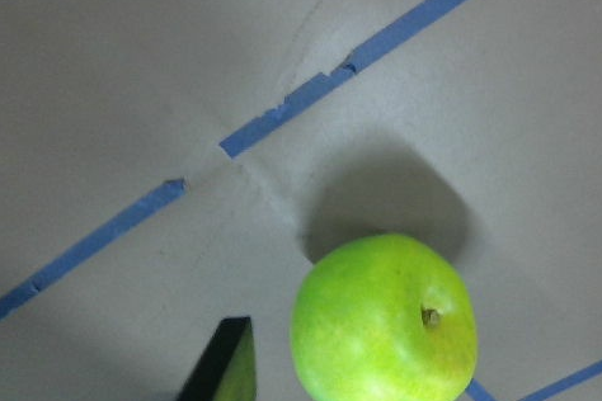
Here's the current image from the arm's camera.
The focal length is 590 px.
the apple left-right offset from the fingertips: left by 0.5 inches
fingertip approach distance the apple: 2.8 inches
